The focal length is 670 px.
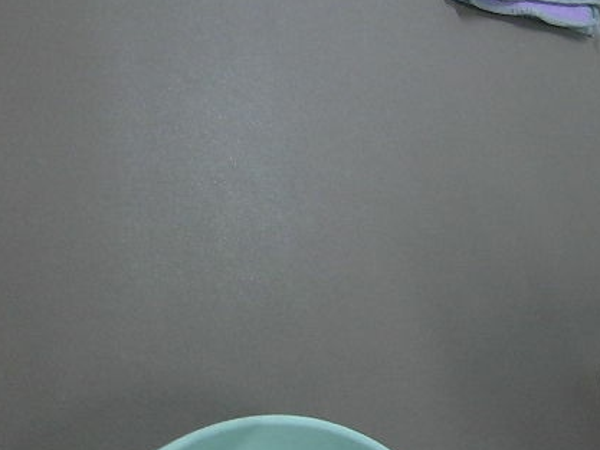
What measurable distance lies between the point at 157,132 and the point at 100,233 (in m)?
0.06

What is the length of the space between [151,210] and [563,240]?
0.22 metres

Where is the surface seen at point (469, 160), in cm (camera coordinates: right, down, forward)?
(9.3, -3.5, 36.2)

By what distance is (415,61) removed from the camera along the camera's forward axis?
0.38 metres

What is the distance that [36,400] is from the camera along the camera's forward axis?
0.782 feet

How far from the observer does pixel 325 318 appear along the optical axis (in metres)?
0.29

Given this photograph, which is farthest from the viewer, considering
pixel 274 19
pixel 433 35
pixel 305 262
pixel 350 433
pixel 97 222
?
pixel 433 35

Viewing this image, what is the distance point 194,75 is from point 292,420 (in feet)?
0.61

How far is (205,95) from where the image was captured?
324mm

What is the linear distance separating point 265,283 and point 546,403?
143 mm

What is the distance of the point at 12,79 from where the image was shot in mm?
295

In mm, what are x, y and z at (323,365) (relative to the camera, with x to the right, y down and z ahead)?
(10, 59, 279)

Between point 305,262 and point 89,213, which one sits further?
point 305,262

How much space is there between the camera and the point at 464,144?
0.37 metres

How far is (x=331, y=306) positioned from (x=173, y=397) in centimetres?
7.9

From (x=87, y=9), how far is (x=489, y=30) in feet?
0.79

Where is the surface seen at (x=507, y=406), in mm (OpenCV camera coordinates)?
(94, 82, 298)

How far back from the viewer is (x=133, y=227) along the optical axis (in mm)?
281

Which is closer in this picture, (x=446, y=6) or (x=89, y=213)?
(x=89, y=213)

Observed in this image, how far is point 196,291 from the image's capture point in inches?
10.89

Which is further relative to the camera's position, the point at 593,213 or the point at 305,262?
the point at 593,213

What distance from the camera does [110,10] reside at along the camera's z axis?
0.33m

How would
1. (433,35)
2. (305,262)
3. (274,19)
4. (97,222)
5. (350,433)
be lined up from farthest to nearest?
(433,35), (274,19), (305,262), (97,222), (350,433)
